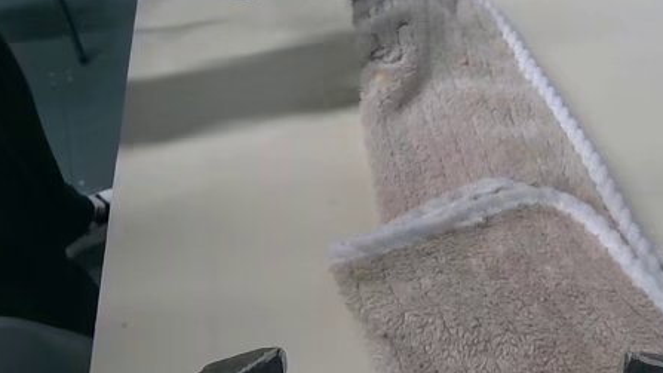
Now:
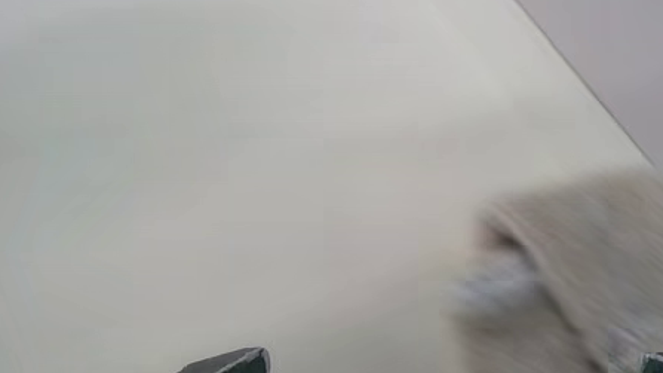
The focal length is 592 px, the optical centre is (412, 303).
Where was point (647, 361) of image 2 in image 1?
on the gripper
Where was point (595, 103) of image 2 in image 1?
out of view
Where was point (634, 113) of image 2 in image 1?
out of view
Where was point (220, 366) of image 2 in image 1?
on the gripper
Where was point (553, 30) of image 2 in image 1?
out of view
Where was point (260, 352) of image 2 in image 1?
on the gripper
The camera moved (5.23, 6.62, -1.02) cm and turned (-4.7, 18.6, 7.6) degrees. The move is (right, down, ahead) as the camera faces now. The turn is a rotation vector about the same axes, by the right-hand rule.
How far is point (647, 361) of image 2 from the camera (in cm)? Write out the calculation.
Match in image 1: it moves with the camera, so can't triangulate
Depth ≈ 10.2 cm
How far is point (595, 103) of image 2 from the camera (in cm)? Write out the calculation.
Match in image 1: out of view, so can't triangulate
Depth ≈ 33.1 cm
